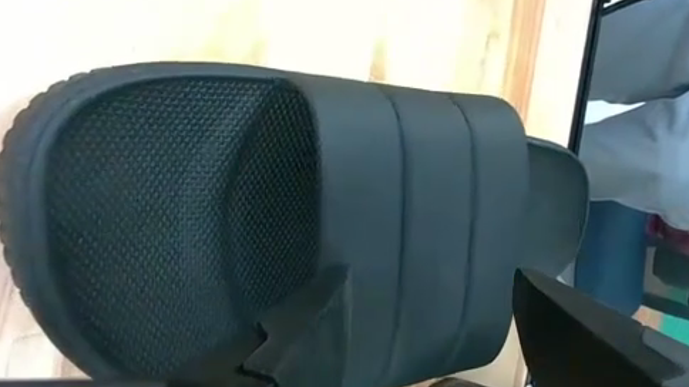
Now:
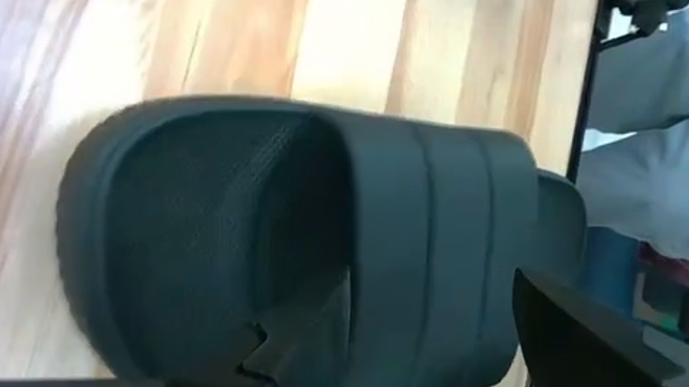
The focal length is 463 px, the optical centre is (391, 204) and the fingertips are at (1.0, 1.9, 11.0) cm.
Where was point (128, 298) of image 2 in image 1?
[80, 280]
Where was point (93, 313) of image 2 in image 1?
[42, 297]
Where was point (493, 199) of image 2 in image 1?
[476, 170]
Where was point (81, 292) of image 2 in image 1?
[25, 276]
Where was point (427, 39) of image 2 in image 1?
[414, 1]
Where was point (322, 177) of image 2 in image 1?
[290, 144]
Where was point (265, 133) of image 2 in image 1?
[225, 101]
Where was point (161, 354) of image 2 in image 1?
[122, 339]
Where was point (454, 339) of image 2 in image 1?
[437, 319]
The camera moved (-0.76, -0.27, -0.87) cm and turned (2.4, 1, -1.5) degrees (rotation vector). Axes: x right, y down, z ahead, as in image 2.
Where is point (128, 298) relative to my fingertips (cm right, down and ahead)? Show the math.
Same point in image 1: (80, 280)
Lens distortion: small
Without the rotation = (80, 280) rotated by (-2.4, -1, 1.5) degrees = (64, 293)
Parallax in x = 64 - 128 = -64 px
Pixels from centre = 64 - 391 = -327 px
Depth = (focal length · move right - pixels from centre · move ahead) / parallax = (463 · (-0.76) - (-327) · (-0.87)) / (-64) = (-351.88 - 284.49) / (-64) = -636.37 / (-64) = 9.9 cm
Right of the camera = (x - centre x) · depth / focal length = (128 - 391) · 9.9 / 463 = -5.6 cm
Down from the camera = (y - centre y) · depth / focal length = (298 - 204) · 9.9 / 463 = 2.0 cm
Offset = (right, down, depth) - fingertips = (-5.6, 2.0, 9.9) - (1.0, 1.9, 11.0) = (-6.6, 0.1, -1.1) cm
Is that point where the fingertips would close? no
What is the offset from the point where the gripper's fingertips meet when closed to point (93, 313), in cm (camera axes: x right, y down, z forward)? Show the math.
Same point in image 1: (42, 297)
Lens distortion: small
Without the rotation = (42, 297) rotated by (-2.4, -1, 1.5) degrees = (23, 309)
Parallax in x = 23 - 93 = -70 px
Pixels from centre = 23 - 391 = -368 px
Depth = (focal length · move right - pixels from centre · move ahead) / parallax = (463 · (-0.76) - (-368) · (-0.87)) / (-70) = (-351.88 - 320.16) / (-70) = -672.04 / (-70) = 9.6 cm
Right of the camera = (x - centre x) · depth / focal length = (93 - 391) · 9.6 / 463 = -6.2 cm
Down from the camera = (y - centre y) · depth / focal length = (313 - 204) · 9.6 / 463 = 2.3 cm
Offset = (right, down, depth) - fingertips = (-6.2, 2.3, 9.6) - (1.0, 1.9, 11.0) = (-7.2, 0.4, -1.4) cm
Is that point where the fingertips would close? no
